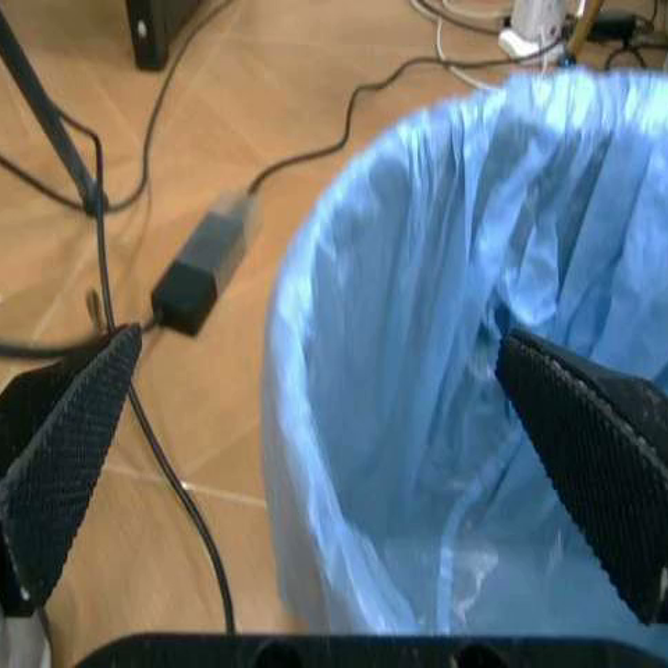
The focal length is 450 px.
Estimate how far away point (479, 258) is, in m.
0.227
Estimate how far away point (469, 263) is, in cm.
22.8
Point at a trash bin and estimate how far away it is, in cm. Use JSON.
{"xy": [557, 208], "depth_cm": 21.3}
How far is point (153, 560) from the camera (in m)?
0.357
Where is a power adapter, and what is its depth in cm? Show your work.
Location: (198, 274)
Endpoints: (166, 326), (245, 195)
Span in pixels = √((245 - 166)² + (326 - 195)²) = 153 px
True span ≈ 16.7 cm
Depth = focal length × true span / span in pixels = 450 × 16.7 / 153 = 49.1 cm
